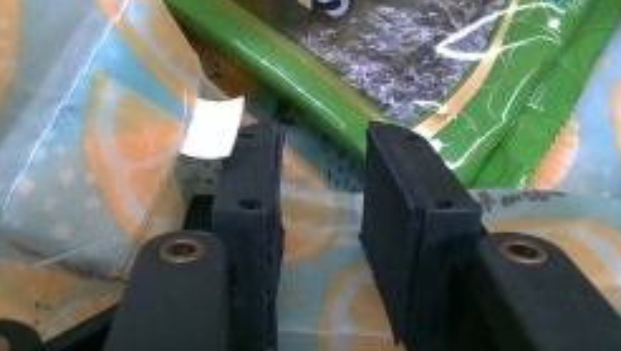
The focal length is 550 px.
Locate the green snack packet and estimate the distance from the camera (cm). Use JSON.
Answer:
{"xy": [410, 6], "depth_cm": 13.1}

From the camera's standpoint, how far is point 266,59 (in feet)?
0.38

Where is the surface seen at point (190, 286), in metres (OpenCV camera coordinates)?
(-0.014, 0.013, 0.065)

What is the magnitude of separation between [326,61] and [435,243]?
5.9cm

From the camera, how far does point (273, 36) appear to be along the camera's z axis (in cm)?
12.0

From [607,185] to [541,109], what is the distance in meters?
0.03

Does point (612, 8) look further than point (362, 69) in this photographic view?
Yes

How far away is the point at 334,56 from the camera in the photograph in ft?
0.40

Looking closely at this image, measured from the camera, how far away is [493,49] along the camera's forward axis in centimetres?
12.9

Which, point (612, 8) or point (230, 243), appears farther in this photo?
point (612, 8)

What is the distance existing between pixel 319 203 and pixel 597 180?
0.07 meters

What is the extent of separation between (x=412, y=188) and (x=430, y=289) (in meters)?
0.01

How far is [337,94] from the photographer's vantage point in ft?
0.39

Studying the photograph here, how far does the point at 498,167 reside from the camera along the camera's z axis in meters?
0.12

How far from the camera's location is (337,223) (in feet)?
0.37

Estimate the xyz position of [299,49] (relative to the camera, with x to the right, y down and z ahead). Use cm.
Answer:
(-0.3, -2.8, 11.9)

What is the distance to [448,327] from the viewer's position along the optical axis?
8.0 centimetres

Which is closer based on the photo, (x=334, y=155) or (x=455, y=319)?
(x=455, y=319)
